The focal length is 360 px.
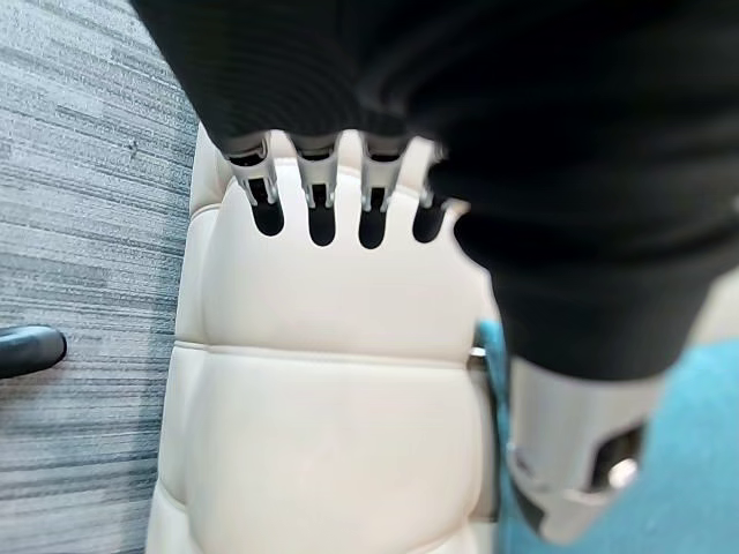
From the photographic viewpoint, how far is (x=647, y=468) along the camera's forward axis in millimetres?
395

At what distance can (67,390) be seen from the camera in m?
0.541

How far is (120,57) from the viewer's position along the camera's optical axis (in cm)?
57.7

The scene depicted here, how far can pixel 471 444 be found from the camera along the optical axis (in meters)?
0.425

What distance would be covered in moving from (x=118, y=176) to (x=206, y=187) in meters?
0.235

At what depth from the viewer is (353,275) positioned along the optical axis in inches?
13.74

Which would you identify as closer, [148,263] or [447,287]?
[447,287]

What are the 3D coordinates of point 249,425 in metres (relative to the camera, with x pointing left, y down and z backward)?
(0.115, 0.116, -0.328)

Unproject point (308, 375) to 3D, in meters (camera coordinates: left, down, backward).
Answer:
(0.062, 0.071, -0.328)

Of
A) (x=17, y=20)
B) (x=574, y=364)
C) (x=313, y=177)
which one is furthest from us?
(x=17, y=20)

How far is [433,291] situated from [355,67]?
0.342m

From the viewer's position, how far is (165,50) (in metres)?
0.069

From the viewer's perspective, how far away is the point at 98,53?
0.562 metres

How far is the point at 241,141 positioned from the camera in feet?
0.309

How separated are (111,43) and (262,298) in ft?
1.825

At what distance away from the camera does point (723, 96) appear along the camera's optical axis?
0.134ft

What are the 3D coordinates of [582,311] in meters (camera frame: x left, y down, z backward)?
(-0.033, 0.002, -0.057)

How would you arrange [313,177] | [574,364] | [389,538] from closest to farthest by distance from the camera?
1. [574,364]
2. [313,177]
3. [389,538]

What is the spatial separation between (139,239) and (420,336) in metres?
0.495

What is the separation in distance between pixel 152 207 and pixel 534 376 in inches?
26.87

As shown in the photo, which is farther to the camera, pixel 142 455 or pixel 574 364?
pixel 142 455
